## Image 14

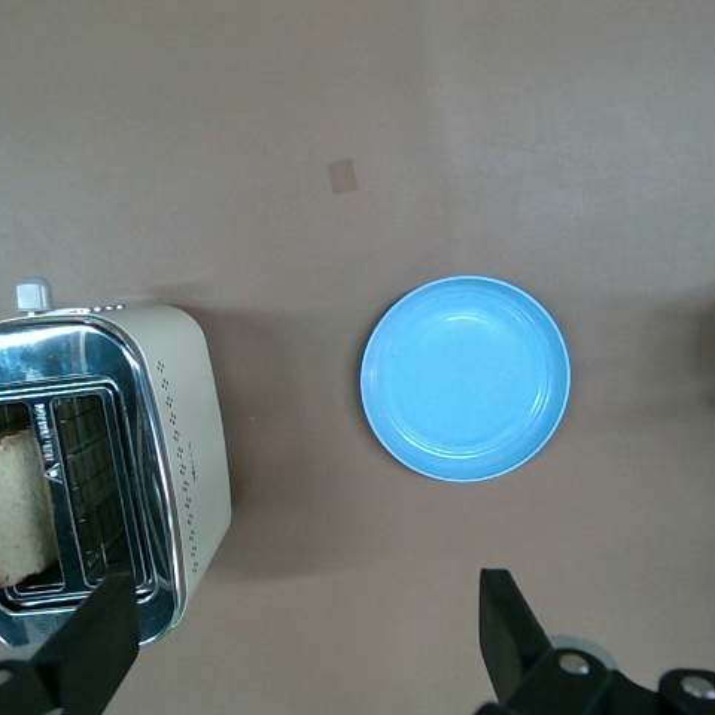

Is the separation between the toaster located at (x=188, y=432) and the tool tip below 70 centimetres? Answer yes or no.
yes

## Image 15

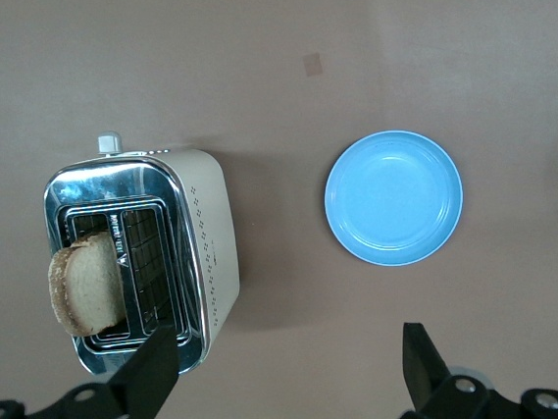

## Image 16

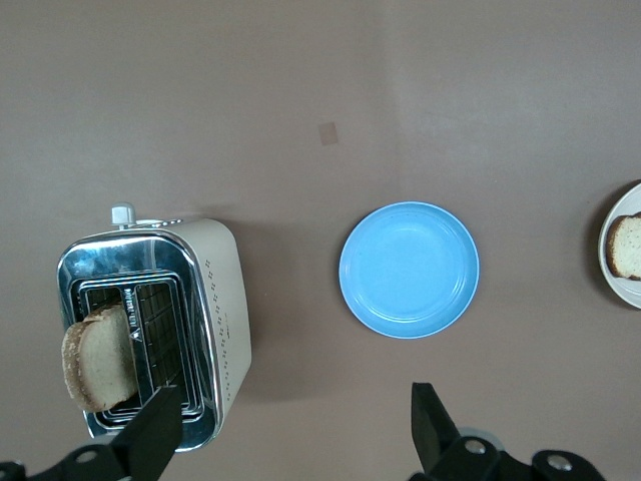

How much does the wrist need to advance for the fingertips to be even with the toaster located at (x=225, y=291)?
About 30.4 centimetres along the axis.

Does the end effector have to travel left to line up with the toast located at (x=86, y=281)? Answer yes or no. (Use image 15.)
yes

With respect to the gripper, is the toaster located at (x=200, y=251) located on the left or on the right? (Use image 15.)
Left.

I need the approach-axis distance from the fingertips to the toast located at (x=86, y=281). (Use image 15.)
Close to 21.2 centimetres.

